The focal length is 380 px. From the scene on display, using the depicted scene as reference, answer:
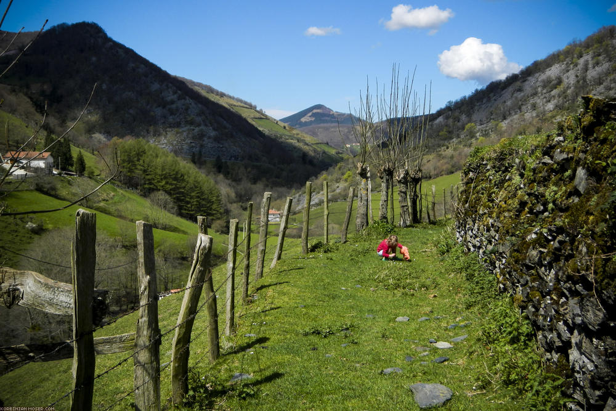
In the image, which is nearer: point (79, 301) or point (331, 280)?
point (79, 301)

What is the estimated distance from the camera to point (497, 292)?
895 centimetres

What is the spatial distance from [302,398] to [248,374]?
1308 millimetres

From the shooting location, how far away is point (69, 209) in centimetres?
7456

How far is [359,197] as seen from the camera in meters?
24.0

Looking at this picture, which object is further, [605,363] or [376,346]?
[376,346]

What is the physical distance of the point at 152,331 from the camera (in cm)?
477

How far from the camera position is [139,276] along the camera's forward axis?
192 inches

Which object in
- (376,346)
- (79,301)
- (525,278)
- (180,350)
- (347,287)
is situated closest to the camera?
(79,301)

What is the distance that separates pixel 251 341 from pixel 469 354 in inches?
183

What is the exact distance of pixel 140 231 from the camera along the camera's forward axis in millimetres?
4855

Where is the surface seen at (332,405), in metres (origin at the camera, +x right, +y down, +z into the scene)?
(0.39, 3.10, 5.89)

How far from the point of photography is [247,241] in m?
11.4

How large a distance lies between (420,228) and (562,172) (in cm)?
1821

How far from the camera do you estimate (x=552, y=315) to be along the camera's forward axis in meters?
5.52

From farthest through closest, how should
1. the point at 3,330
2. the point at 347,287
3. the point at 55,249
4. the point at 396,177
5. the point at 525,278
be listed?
the point at 55,249, the point at 3,330, the point at 396,177, the point at 347,287, the point at 525,278

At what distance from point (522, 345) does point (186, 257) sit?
67818 mm

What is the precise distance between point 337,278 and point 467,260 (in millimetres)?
4720

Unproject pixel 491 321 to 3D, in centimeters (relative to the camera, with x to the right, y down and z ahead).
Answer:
(362, 229, 746)

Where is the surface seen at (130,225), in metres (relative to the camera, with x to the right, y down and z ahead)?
(-33.79, 3.76, 72.38)

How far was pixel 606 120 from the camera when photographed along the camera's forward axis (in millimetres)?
5734

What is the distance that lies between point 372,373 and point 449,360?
4.92 feet

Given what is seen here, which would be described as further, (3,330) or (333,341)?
(3,330)
